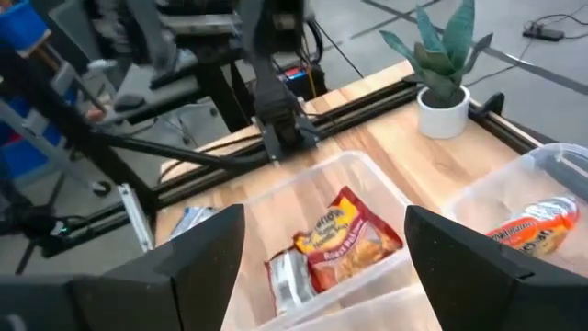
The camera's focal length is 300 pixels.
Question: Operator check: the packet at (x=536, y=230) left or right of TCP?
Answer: Right.

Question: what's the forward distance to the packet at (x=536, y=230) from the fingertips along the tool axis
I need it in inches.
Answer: 7.4 inches.

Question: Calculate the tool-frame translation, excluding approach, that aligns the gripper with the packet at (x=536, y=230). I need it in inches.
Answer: Right: 10.0 inches, then down: 4.9 inches.

